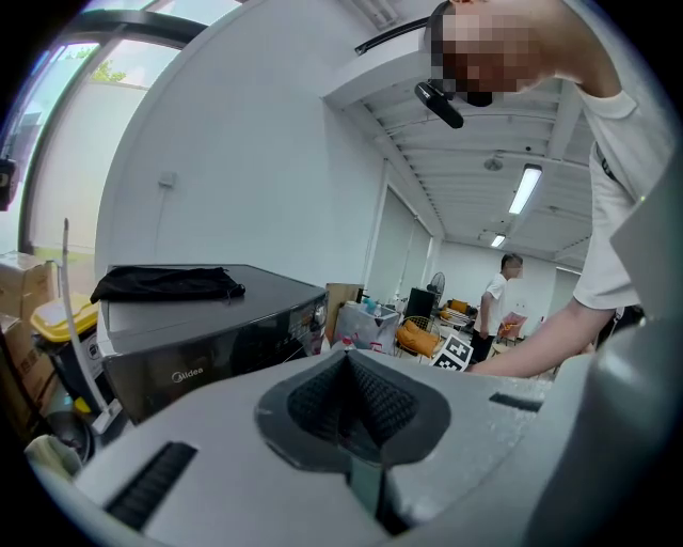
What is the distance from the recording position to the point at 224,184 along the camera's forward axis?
78.2 cm

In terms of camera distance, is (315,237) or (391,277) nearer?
(315,237)

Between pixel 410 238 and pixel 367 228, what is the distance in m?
1.980

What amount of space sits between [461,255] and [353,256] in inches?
189.11

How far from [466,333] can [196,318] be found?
4688mm

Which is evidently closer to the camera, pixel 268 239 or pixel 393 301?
pixel 268 239

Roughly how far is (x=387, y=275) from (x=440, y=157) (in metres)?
2.123

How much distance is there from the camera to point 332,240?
153.9 centimetres

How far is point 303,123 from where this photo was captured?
101.2 cm

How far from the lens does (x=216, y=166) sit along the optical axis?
0.713 m

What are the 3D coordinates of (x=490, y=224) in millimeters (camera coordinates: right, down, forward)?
(3683, -1124, 3110)

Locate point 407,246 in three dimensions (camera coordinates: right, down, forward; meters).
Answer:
(1.435, -0.528, 3.435)

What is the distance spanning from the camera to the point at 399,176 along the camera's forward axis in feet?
7.478

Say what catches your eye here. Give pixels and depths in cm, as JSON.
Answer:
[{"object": "machine", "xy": [203, 332], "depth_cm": 17.8}]

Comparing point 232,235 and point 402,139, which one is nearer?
point 232,235

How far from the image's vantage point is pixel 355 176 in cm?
158.9

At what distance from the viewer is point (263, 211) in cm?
100.2

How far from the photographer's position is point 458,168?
1825mm
